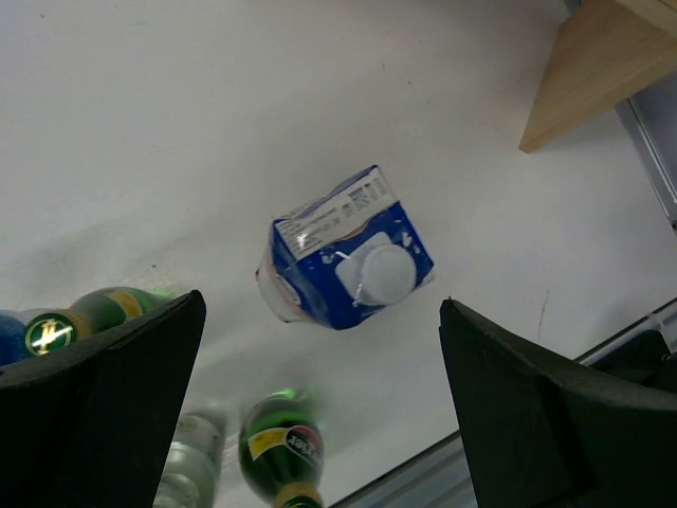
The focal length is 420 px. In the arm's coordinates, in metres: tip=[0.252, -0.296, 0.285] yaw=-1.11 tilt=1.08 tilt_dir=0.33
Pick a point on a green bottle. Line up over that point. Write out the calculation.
Green bottle: pixel (280, 441)
Spot straight below the gripper: (263, 322)
Offset right in the image ≈ 0.006 m
Offset up in the image ≈ -0.084 m
Image right, in the arm's axes = (cos(yaw), sin(yaw)) = (cos(-1.11), sin(-1.11)) = (0.445, -0.896)
Image up, in the arm's axes = (-sin(yaw), cos(yaw)) = (0.896, 0.445)
Move = offset right × image right + offset up × image up = 0.006 × (0.445, -0.896) + (-0.084) × (0.896, 0.445) = (-0.073, -0.043) m
Goal = tip + move = (0.252, -0.296) + (-0.073, -0.043) = (0.179, -0.339) m
Distance to move = √((-0.073)² + (-0.043)²) = 0.085 m
Lined up before the move (within 0.02 m)? 0.085 ≥ 0.02, so no
